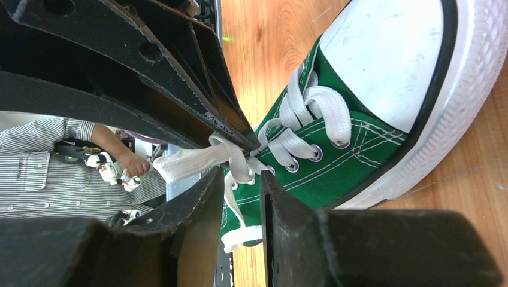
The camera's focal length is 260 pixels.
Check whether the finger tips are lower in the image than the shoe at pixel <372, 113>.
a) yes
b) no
a
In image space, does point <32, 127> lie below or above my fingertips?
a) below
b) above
b
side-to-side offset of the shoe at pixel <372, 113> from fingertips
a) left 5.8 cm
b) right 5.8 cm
b
